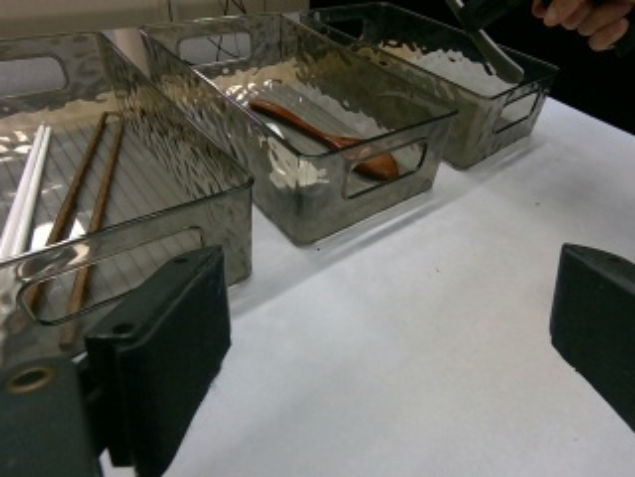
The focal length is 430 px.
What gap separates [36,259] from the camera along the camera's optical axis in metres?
0.19

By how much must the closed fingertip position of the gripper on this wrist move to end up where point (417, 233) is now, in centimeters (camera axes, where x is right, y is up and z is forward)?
(6.0, 1.2, 22.6)

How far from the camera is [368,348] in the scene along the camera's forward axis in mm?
257

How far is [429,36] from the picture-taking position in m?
0.54

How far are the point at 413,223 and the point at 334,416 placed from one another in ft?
0.58

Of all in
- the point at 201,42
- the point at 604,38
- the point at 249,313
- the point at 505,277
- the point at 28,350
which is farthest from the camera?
the point at 201,42

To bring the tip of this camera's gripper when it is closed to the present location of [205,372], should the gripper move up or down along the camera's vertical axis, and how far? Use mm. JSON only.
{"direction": "down", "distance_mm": 20}

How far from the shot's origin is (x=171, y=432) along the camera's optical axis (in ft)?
0.24

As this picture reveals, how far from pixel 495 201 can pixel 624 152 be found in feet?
0.77

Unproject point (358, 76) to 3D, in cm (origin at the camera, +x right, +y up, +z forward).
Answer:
(4.0, 15.6, 41.4)

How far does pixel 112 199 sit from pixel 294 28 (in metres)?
0.27

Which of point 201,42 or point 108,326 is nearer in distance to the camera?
point 108,326

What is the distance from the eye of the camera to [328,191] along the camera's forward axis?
0.953 feet

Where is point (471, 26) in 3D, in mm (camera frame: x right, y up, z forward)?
(140, 193, 380)

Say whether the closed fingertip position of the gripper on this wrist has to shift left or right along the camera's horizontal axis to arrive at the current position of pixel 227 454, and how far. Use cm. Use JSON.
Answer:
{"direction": "left", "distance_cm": 6.3}

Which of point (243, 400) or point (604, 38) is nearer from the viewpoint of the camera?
point (243, 400)

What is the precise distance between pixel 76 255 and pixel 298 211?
5.33 inches

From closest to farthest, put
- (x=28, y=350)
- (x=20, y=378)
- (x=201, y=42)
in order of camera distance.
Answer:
(x=20, y=378), (x=28, y=350), (x=201, y=42)

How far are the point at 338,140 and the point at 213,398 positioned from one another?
27.2 cm

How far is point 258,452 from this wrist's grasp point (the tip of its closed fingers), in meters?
0.14

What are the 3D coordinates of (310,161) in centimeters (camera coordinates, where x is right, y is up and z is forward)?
(-0.4, 4.7, 26.5)

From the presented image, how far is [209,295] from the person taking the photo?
9.1 cm

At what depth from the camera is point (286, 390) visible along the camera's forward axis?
23.4cm

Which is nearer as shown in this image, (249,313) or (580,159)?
(249,313)

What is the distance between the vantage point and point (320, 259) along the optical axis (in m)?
0.31

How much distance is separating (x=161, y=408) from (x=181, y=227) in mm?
166

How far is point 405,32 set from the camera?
566 millimetres
